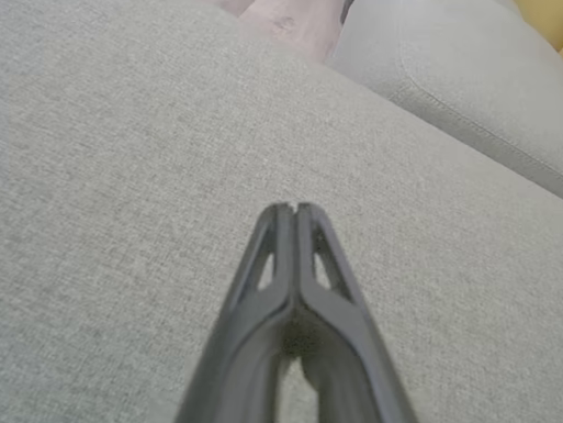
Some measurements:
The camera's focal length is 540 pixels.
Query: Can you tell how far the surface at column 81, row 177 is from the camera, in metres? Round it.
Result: 0.21m.
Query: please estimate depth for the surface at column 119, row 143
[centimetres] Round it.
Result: 23cm.
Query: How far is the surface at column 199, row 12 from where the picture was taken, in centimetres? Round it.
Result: 39cm.
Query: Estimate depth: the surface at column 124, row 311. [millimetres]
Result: 180mm.
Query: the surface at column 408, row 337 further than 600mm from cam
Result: No.
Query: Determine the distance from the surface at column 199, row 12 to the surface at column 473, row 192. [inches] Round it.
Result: 9in.
